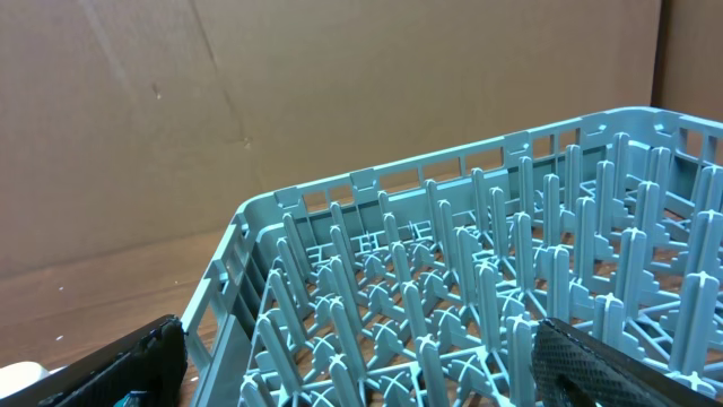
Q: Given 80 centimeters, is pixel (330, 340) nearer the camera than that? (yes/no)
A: Yes.
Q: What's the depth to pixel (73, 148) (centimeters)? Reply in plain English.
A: The estimated depth of pixel (73, 148) from the camera is 57.6 centimeters.
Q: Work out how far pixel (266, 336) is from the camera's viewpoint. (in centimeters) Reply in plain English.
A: In camera coordinates, pixel (266, 336) has a depth of 25.1 centimeters.
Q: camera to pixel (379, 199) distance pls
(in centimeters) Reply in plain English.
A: Pixel (379, 199) sits 44.3 centimeters from the camera.
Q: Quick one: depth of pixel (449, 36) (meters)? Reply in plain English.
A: Seen from the camera, pixel (449, 36) lies at a depth of 0.530 meters.
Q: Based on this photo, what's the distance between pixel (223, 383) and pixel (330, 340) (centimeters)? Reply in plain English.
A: Straight-line distance, pixel (223, 383) to pixel (330, 340): 9.2 centimeters.
